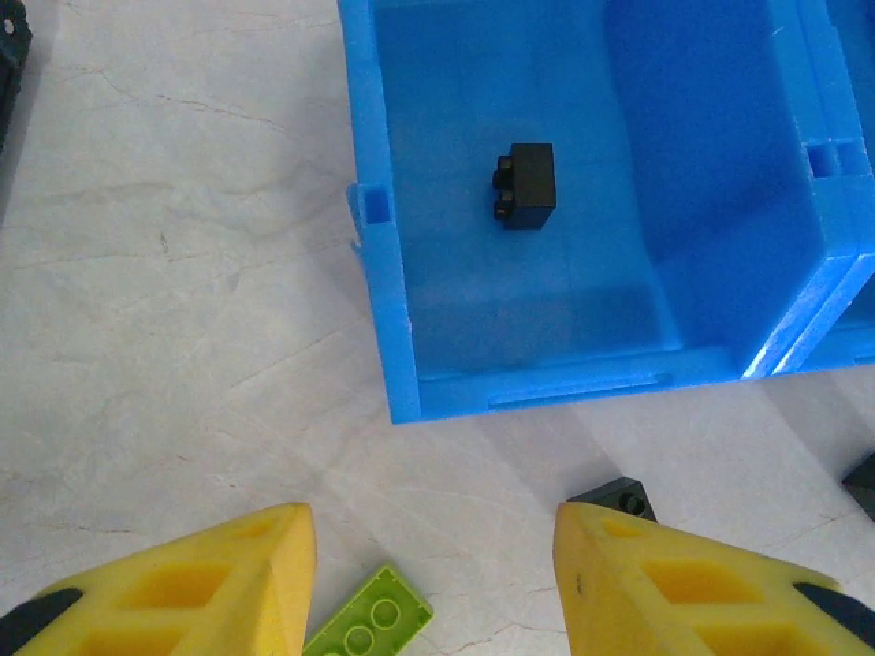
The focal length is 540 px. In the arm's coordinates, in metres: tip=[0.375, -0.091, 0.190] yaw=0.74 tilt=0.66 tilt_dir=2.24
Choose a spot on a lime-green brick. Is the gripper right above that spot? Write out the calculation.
Lime-green brick: pixel (384, 615)
Where the gripper would land: (411, 475)
Error right in the image: about -0.012 m
Error up in the image: about -0.061 m
Image right, in the arm's axes = (cos(yaw), sin(yaw)) = (cos(0.74), sin(0.74)) = (0.738, 0.674)
Image up, in the arm's axes = (-sin(yaw), cos(yaw)) = (-0.674, 0.738)
Move = error right * image right + error up * image up = -0.012 * (0.738, 0.674) + (-0.061) * (-0.674, 0.738) = (0.032, -0.053) m
Goal = tip + move = (0.375, -0.091) + (0.032, -0.053) = (0.407, -0.144) m
Distance to move = sqrt(0.032^2 + (-0.053)^2) = 0.062 m
Lined up (within 0.02 m)? 0.062 >= 0.02, so no
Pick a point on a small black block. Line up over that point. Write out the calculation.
Small black block: pixel (624, 495)
Where the gripper would land: (411, 475)
Error right in the image: about 0.096 m
Error up in the image: about -0.009 m
Image right, in the arm's axes = (cos(yaw), sin(yaw)) = (cos(0.74), sin(0.74)) = (0.738, 0.674)
Image up, in the arm's axes = (-sin(yaw), cos(yaw)) = (-0.674, 0.738)
Move = error right * image right + error up * image up = 0.096 * (0.738, 0.674) + (-0.009) * (-0.674, 0.738) = (0.077, 0.058) m
Goal = tip + move = (0.375, -0.091) + (0.077, 0.058) = (0.452, -0.033) m
Distance to move = sqrt(0.077^2 + 0.058^2) = 0.096 m
Already lined up (within 0.02 m)? 0.096 >= 0.02, so no
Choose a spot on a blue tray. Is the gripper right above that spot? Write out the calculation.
Blue tray: pixel (703, 252)
Where the gripper would land: (411, 475)
Error right in the image: about 0.124 m
Error up in the image: about 0.094 m
Image right, in the arm's axes = (cos(yaw), sin(yaw)) = (cos(0.74), sin(0.74)) = (0.738, 0.674)
Image up, in the arm's axes = (-sin(yaw), cos(yaw)) = (-0.674, 0.738)
Move = error right * image right + error up * image up = 0.124 * (0.738, 0.674) + 0.094 * (-0.674, 0.738) = (0.028, 0.153) m
Goal = tip + move = (0.375, -0.091) + (0.028, 0.153) = (0.403, 0.062) m
Distance to move = sqrt(0.028^2 + 0.153^2) = 0.156 m
Lined up (within 0.02 m)? 0.156 >= 0.02, so no
